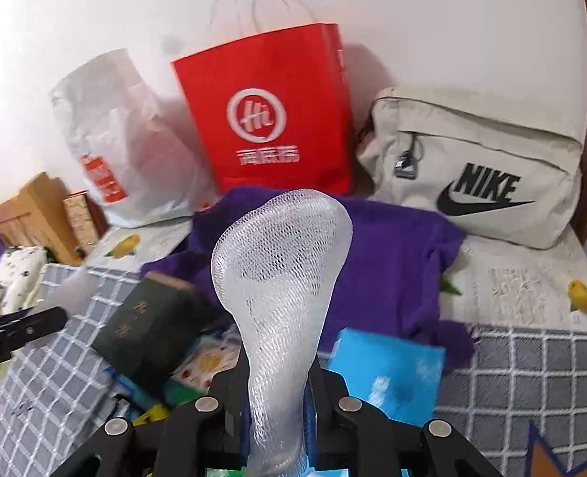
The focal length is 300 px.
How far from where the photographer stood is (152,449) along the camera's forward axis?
0.183 ft

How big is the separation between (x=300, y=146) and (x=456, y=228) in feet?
0.790

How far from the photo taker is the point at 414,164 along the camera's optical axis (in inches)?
14.11

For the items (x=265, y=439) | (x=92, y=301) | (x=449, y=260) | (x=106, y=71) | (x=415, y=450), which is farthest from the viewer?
(x=92, y=301)

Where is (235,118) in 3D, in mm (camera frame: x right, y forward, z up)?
(-82, 405, 179)

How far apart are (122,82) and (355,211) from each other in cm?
40.3

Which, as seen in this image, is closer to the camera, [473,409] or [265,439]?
[265,439]

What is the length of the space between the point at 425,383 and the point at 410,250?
0.197m

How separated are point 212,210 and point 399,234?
278mm

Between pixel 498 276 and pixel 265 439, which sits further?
pixel 498 276

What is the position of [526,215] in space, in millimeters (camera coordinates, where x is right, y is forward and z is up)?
(311, 303, 42)

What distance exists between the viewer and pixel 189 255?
383 millimetres

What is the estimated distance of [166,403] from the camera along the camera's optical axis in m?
0.243

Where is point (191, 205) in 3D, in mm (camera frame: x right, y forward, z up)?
(-179, 498, 61)

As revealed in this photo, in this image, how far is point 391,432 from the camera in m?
0.061

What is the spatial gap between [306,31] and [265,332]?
0.356 metres

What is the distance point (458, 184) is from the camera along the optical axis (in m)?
0.331

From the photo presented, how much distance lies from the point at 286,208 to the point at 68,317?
0.212 metres

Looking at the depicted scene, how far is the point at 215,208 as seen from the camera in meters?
0.453

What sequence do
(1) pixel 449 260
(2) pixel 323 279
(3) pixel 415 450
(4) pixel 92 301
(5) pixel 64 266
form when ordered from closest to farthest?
1. (3) pixel 415 450
2. (2) pixel 323 279
3. (1) pixel 449 260
4. (4) pixel 92 301
5. (5) pixel 64 266

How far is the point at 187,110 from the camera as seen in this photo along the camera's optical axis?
539mm

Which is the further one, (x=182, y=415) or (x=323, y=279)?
(x=323, y=279)

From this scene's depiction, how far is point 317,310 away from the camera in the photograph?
0.103 meters
